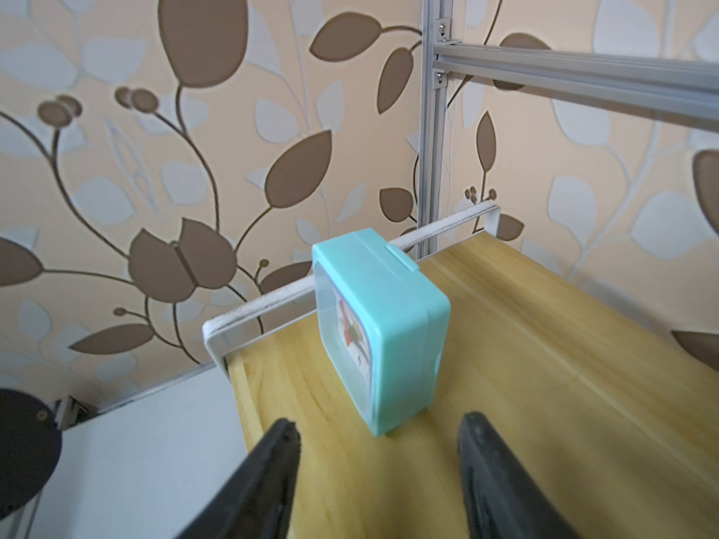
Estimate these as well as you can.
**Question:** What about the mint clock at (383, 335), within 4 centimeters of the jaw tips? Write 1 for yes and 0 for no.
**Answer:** 1

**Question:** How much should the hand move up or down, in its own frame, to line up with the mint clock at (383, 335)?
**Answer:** 2.5 centimeters up

